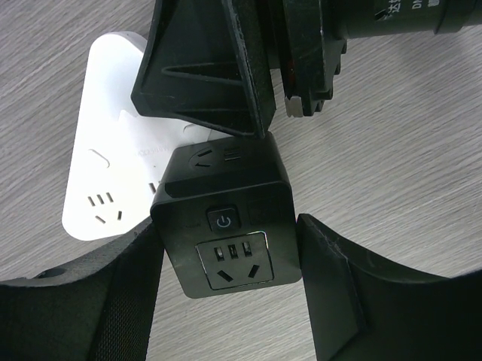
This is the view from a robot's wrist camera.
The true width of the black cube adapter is 5.7 centimetres.
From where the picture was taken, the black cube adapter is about 12.0 centimetres away.
